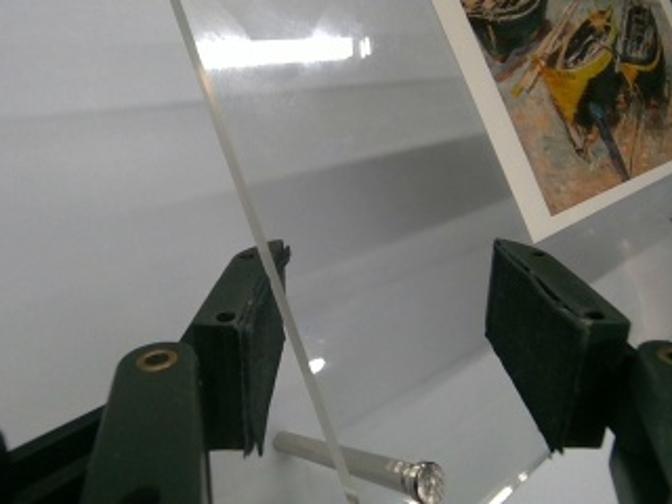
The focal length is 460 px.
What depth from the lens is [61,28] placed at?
230mm

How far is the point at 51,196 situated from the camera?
6.72 inches

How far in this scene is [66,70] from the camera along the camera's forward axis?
21.3 centimetres

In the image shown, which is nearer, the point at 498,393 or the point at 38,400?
the point at 38,400

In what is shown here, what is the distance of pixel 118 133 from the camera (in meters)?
0.199

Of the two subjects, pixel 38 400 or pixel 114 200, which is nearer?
pixel 38 400

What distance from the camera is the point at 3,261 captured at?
0.150m

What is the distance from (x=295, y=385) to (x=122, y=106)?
0.152m

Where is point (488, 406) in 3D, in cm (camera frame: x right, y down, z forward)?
(5.7, 5.7, 16.8)

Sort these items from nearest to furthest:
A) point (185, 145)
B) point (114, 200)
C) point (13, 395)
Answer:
point (13, 395) → point (114, 200) → point (185, 145)

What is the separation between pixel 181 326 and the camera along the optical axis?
0.511 ft

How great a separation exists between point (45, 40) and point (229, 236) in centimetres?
14.2

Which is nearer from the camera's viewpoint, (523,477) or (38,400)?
(38,400)

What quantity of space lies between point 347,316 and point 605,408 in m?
0.105

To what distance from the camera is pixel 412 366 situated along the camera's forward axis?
16.6cm

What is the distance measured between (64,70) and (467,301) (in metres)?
0.212

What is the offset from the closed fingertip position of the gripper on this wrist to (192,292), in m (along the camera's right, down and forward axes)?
(-0.062, 0.007, 0.051)

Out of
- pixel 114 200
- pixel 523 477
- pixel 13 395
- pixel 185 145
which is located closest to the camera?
pixel 13 395

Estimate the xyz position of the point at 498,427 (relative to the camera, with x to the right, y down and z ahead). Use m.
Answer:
(0.060, 0.064, 0.166)

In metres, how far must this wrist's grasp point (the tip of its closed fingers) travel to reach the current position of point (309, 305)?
0.055

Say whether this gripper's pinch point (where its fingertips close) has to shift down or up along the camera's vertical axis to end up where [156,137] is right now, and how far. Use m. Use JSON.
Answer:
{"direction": "up", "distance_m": 0.059}

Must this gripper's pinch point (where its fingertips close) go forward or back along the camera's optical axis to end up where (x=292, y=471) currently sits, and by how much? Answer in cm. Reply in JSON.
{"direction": "forward", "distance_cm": 2.6}

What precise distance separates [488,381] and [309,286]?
0.078 m

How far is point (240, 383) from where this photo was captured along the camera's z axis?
69mm

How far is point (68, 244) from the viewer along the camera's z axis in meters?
0.161

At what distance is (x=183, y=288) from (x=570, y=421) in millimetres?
132

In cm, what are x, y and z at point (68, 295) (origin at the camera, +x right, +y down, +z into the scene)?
(-8.9, 1.4, 15.0)
